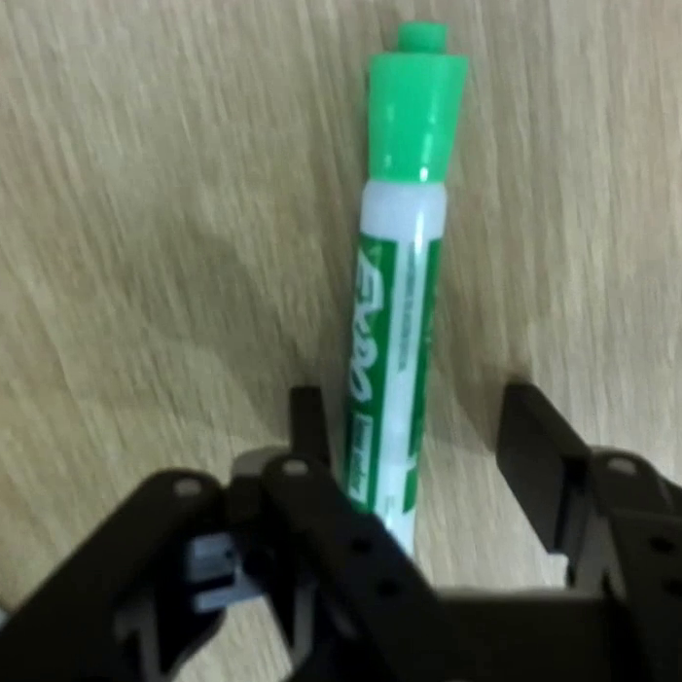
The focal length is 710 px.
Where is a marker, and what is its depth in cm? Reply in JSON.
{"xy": [417, 74], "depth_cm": 13.1}
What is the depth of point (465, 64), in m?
0.134
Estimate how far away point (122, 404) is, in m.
0.171
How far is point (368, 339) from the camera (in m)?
0.152
